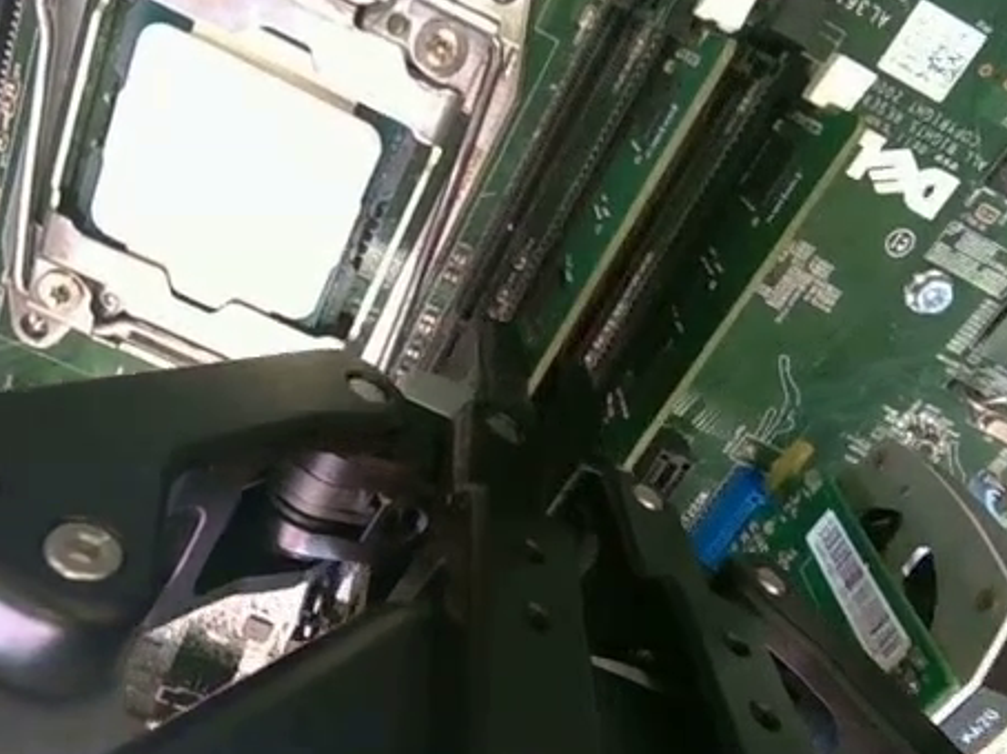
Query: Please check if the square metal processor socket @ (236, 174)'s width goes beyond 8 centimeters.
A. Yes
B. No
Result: B.
